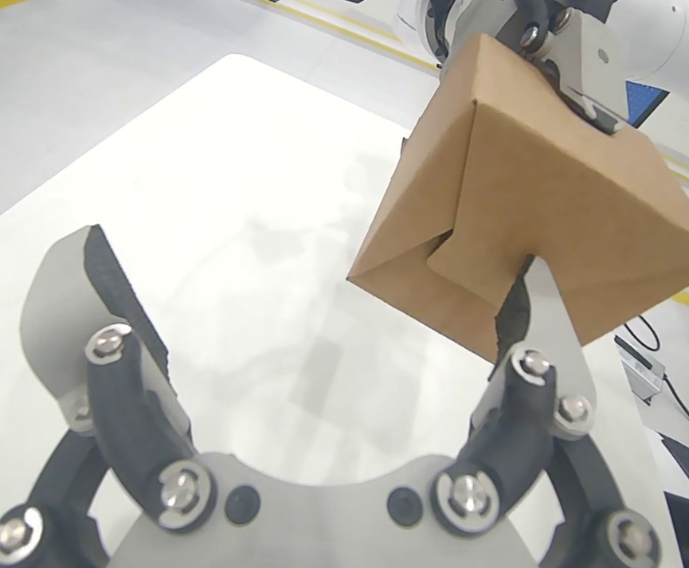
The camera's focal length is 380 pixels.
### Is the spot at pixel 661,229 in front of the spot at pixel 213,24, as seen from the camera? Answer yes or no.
yes

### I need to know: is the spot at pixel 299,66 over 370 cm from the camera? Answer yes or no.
no

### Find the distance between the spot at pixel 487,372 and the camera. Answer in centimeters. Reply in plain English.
Around 35.5 cm.

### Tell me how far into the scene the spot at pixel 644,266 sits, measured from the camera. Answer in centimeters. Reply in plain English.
10.7 cm.

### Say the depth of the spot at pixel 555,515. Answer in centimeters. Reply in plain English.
Its depth is about 29.6 cm.

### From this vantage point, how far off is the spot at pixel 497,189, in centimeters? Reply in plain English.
Roughly 10.1 cm.

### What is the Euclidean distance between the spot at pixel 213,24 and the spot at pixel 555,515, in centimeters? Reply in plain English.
My estimate is 253.7 cm.

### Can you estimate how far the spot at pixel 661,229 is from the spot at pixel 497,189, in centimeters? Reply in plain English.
approx 4.4 cm

